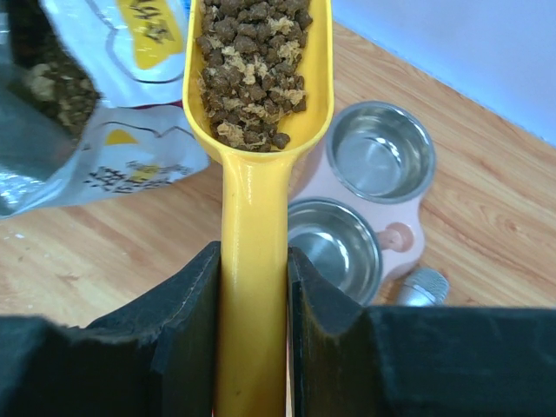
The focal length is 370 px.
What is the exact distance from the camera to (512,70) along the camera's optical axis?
1.645 feet

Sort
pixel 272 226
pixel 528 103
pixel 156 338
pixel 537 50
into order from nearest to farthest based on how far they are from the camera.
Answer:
1. pixel 156 338
2. pixel 272 226
3. pixel 537 50
4. pixel 528 103

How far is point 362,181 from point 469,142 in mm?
179

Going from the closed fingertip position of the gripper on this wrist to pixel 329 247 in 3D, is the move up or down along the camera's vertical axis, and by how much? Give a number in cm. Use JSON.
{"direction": "down", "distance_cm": 2.8}

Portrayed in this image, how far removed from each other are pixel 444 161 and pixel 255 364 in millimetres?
477

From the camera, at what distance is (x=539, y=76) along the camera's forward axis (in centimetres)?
48.8

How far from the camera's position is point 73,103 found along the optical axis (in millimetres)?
335

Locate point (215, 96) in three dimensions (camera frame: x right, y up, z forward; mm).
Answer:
(-26, 45, 150)

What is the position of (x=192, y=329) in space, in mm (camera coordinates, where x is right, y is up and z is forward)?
(-20, -28, 86)

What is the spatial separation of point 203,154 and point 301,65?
0.215m

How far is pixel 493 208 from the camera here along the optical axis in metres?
0.498

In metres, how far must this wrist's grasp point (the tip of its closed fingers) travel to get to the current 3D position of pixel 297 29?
0.096

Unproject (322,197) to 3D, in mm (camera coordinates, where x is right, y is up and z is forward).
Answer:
(49, 12, 413)

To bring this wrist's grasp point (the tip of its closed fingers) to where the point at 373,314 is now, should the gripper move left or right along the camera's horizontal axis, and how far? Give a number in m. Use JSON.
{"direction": "right", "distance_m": 0.018}

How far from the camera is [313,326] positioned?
69 mm

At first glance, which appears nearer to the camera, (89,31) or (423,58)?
(89,31)

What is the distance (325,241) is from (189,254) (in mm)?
157

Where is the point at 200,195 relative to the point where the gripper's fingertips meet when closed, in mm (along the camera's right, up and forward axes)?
(-85, 33, 299)

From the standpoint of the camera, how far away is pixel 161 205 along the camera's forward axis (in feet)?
1.434

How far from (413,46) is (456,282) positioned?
1.121 feet

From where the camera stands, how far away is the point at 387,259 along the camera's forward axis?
403 millimetres

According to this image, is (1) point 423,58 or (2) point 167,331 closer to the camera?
(2) point 167,331

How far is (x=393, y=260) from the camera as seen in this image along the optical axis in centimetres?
40.3

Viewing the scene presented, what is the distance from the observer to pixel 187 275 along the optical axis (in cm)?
10.8

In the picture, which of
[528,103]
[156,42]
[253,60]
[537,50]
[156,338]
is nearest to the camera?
[156,338]

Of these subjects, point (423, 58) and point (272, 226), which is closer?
point (272, 226)

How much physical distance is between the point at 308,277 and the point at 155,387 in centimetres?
5.4
